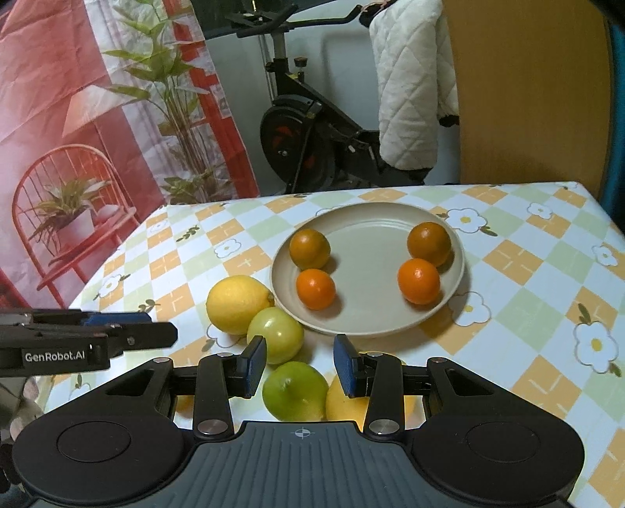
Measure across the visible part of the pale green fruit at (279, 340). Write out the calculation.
Physical size: about 4.6 cm
Opposite edges: (256, 315), (295, 356)
Apparent size = sqrt((295 - 256)^2 + (356 - 315)^2) = 57 px
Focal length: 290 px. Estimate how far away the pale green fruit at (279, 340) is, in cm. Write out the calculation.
Depth = focal length * physical size / apparent size = 290 * 4.6 / 57 = 23.4 cm
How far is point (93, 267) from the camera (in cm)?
83.8
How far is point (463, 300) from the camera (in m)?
0.237
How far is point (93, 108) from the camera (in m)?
0.643
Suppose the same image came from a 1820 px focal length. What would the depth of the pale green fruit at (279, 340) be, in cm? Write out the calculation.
Depth = focal length * physical size / apparent size = 1820 * 4.6 / 57 = 146.9 cm
